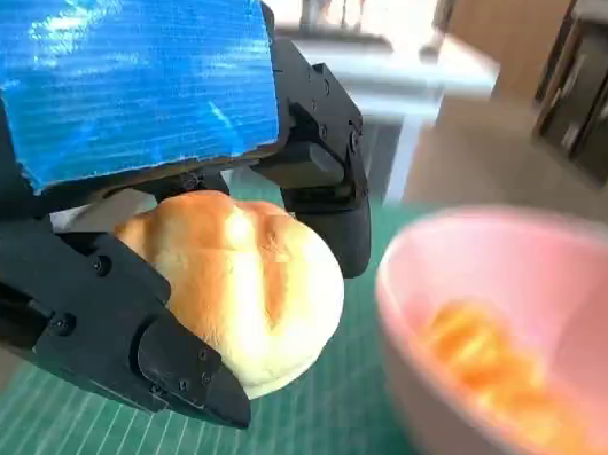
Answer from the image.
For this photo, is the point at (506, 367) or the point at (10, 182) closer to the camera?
the point at (10, 182)
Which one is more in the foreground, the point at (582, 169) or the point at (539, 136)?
the point at (582, 169)
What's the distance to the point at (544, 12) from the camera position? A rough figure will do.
306 centimeters
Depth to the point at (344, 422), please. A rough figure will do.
26 centimeters
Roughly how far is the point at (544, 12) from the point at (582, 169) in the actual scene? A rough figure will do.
126 centimeters
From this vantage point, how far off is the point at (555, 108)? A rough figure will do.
281 centimeters
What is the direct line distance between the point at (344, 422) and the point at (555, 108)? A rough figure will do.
308 centimeters
